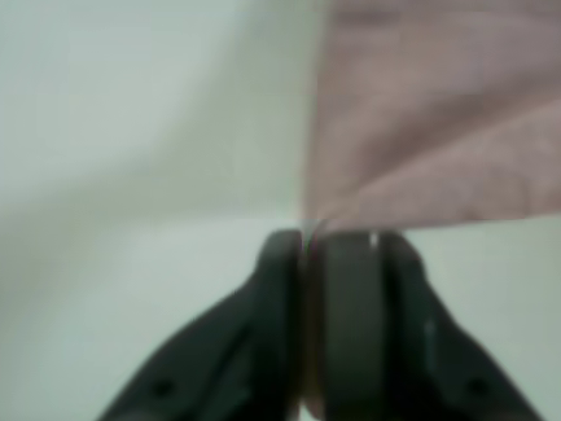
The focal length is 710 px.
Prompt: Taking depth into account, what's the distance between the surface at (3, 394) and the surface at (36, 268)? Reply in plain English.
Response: Between the surface at (3, 394) and the surface at (36, 268), the distance is 51 millimeters.

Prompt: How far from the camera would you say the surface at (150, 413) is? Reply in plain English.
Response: From where the picture was taken, the surface at (150, 413) is about 79 millimeters away.

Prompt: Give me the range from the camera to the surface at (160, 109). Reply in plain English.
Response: Judging by eye, the surface at (160, 109) is 223 millimeters from the camera.

